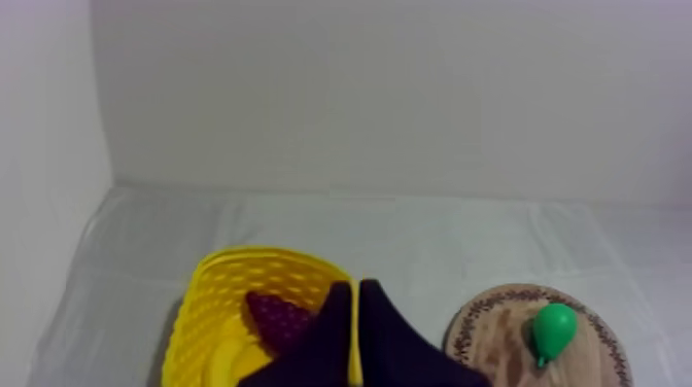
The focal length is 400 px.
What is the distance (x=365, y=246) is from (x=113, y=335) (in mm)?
439

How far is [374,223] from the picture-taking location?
73.7 cm

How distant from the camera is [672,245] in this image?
0.708 metres

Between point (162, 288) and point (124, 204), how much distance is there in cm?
25.0

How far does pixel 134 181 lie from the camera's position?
74.2 centimetres

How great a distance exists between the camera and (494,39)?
2.089ft

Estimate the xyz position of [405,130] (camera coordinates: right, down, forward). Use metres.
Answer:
(0.110, -0.124, 0.732)

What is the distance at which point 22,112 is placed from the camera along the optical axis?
0.407 metres

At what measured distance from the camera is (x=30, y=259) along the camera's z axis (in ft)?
1.431

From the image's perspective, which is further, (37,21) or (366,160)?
(366,160)

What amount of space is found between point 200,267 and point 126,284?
0.674 feet

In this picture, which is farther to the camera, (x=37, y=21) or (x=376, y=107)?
(x=376, y=107)

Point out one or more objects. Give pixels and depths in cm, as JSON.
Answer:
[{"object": "grapes", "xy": [275, 315], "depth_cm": 49.5}, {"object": "board", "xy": [495, 333], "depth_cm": 54.5}, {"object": "basket", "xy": [206, 300], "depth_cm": 47.2}]

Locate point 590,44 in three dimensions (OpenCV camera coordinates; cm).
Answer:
(47.8, -29.8, 62.9)

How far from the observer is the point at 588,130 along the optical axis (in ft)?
2.435

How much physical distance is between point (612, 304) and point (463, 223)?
0.337m

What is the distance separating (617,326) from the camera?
544 mm

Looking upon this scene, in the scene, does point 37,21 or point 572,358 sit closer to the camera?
point 37,21
